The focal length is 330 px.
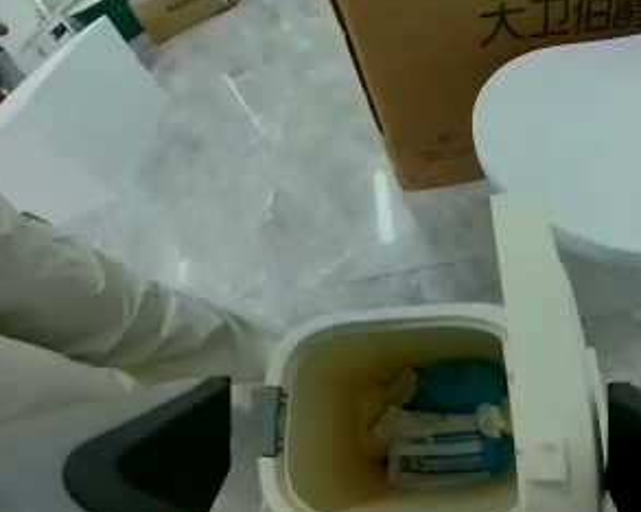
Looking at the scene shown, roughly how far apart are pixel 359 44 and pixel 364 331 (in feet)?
1.514

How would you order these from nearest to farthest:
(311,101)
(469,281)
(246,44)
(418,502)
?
(418,502)
(469,281)
(311,101)
(246,44)

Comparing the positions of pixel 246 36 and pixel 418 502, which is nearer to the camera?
pixel 418 502

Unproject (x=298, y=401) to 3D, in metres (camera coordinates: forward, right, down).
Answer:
(0.341, -0.027, 0.152)

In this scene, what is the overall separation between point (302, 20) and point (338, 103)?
92.5 cm

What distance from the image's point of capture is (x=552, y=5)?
361 millimetres

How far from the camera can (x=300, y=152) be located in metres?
1.069

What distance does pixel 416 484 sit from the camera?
1.502 feet

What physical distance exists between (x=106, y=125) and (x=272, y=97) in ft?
2.429

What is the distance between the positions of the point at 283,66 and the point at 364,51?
1.069 meters

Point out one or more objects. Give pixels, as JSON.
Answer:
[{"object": "cardboard box", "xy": [558, 38]}]

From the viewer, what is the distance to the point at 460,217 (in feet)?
2.465

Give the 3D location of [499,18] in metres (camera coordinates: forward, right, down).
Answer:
(0.405, 0.276, -0.393)

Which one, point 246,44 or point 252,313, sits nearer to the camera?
point 252,313

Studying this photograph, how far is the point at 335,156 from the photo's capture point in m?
1.000

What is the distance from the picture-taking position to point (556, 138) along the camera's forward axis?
292 millimetres

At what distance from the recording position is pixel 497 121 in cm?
33.3

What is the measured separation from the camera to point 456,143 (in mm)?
666
